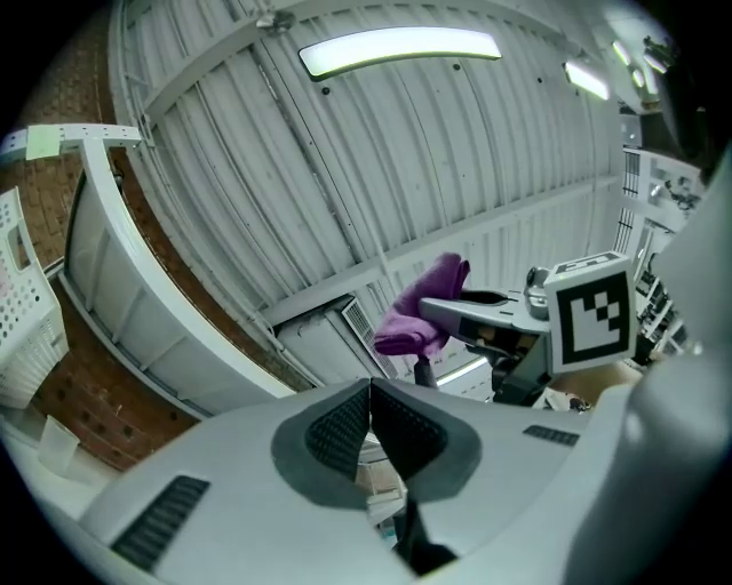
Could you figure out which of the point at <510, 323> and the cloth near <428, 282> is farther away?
The cloth near <428, 282>.
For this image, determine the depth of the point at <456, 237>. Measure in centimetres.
About 115cm.
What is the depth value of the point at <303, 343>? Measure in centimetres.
About 130cm.
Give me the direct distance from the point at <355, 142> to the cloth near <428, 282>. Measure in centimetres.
About 123cm.
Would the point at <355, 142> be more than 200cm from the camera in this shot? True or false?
False.
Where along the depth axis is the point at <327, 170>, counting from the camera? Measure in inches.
About 38in.
